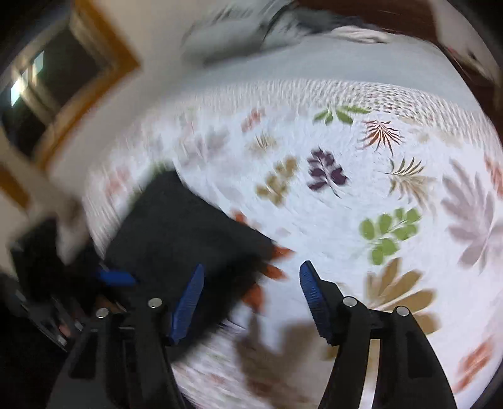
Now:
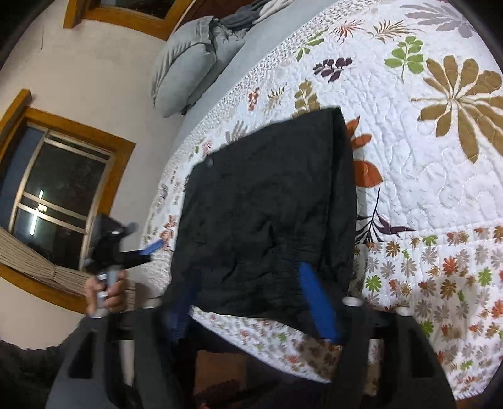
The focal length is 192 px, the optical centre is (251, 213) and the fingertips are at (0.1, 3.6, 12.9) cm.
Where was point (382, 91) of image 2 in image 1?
[332, 249]
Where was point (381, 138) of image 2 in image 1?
[289, 288]
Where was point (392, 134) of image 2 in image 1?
[298, 294]
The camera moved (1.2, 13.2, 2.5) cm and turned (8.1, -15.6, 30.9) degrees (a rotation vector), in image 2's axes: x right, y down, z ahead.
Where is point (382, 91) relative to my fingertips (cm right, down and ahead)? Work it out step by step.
Match in image 1: (332, 249)
Lens distortion: too large to triangulate
Depth by eye: about 13.9 cm
Right of the camera: about 14.1 cm
Down from the camera: about -13.2 cm
Offset = (right, down, depth) - fingertips = (14.1, -13.2, 13.9) - (0.1, 3.6, 12.9) = (14.0, -16.8, 1.0) cm
Would the fingertips close on that exact spot? no
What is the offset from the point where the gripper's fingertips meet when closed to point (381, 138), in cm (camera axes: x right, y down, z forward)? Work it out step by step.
Match in image 1: (289, 288)
Lens distortion: too large to triangulate
Depth by eye: about 13.9 cm
Right of the camera: about 12.1 cm
Down from the camera: about -7.0 cm
Offset = (right, down, depth) - fingertips = (12.1, -7.0, 13.9) - (0.1, 3.6, 12.9) = (12.0, -10.6, 1.0) cm
Would the fingertips close on that exact spot? no
